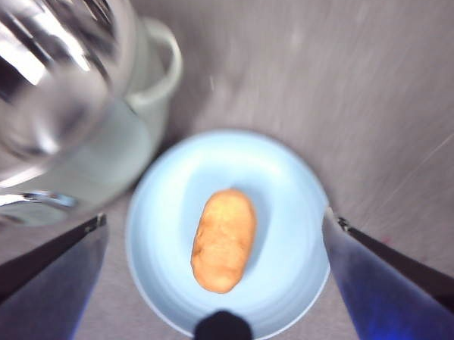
Please say if the steamer is on the left or right of the tool.
=> left
Please say if the lid is on the left or right of the tool.
=> left
Please say if the plate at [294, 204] is on the left or right of the tool.
=> right
Would the hand remain short of the lid following a 700 mm forward move along its axis?
=> no
tcp to the potato along the approach axis, how far
I need it in millimeters. A rough figure will do. Digits only.
=> 137
